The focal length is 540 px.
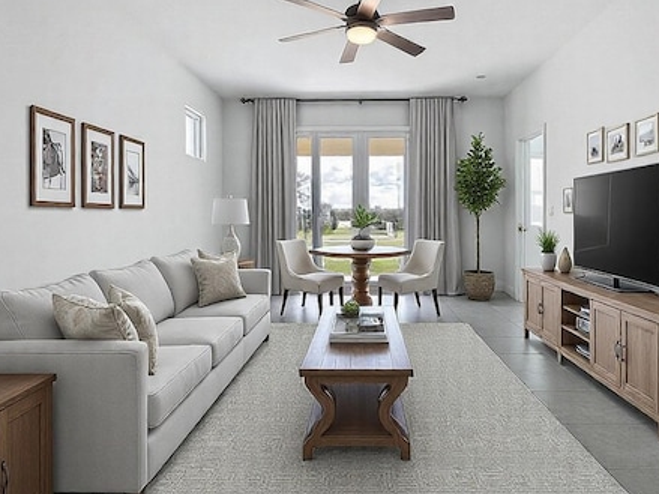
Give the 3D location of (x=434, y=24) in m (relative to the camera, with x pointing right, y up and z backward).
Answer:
(0.90, 1.90, -4.47)

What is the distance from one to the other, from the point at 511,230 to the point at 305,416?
485cm

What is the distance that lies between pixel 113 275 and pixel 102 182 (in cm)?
88

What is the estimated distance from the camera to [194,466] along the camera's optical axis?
263cm

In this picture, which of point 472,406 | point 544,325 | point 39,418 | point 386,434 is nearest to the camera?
point 39,418

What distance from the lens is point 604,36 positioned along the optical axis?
4.06 metres

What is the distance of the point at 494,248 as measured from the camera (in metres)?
7.51

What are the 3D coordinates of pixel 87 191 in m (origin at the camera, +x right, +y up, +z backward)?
(-1.68, 0.40, -3.88)

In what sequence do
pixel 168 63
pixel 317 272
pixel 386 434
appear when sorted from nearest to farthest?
1. pixel 386 434
2. pixel 168 63
3. pixel 317 272

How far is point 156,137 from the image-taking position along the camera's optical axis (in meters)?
5.16

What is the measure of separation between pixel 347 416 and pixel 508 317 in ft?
11.5

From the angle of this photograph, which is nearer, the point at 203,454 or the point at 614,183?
the point at 203,454

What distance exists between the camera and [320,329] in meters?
3.42

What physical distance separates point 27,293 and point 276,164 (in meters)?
5.06

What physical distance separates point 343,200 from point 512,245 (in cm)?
241

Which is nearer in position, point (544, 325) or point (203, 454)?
point (203, 454)

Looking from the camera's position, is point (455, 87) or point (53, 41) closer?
point (53, 41)

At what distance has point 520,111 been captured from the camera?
652cm

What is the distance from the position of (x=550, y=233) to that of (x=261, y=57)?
3.46 metres

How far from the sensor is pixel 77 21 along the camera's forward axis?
365 cm

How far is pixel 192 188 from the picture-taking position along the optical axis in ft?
20.7

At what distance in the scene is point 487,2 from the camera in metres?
3.96

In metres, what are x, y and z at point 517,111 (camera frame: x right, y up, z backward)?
(2.40, 1.73, -6.66)
